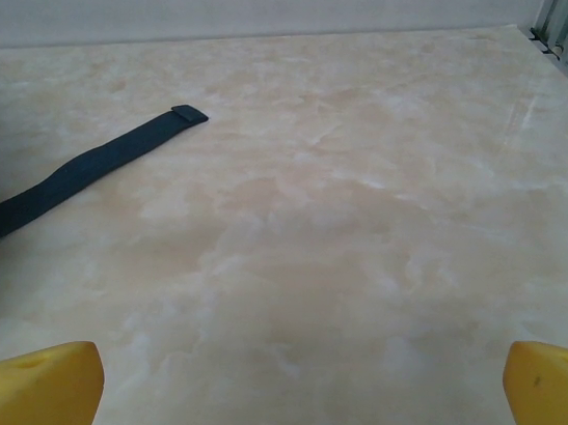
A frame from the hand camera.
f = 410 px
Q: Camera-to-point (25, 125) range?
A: 304 millimetres from the camera.
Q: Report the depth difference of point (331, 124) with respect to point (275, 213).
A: Around 57 millimetres deeper.
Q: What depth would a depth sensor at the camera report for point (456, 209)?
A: That's 228 millimetres.
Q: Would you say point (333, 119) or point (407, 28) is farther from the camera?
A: My answer is point (407, 28).
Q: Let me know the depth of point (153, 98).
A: That's 322 millimetres.
